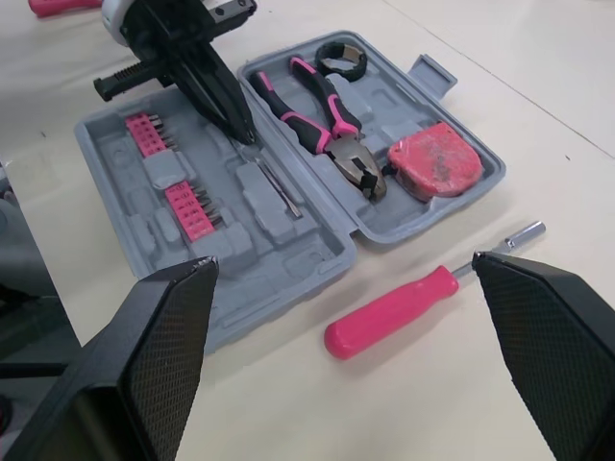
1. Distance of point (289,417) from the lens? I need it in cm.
From the lens, point (289,417) is about 18.6 cm away.
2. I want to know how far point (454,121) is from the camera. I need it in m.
Point (454,121) is at a depth of 0.282 m.
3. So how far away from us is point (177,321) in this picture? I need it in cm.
The depth of point (177,321) is 7.3 cm.
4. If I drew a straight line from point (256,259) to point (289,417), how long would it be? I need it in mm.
The distance from point (256,259) to point (289,417) is 89 mm.
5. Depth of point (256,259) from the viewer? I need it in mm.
Relative to the camera, point (256,259) sits at a depth of 227 mm.
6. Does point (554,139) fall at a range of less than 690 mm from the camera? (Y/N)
Y
